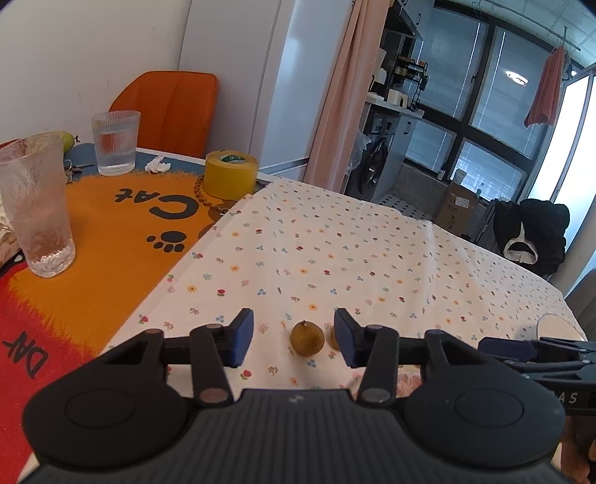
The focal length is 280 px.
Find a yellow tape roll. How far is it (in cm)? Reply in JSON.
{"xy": [230, 172], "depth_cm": 35.8}
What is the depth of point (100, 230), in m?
0.262
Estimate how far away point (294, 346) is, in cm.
19.8
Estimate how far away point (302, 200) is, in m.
0.418
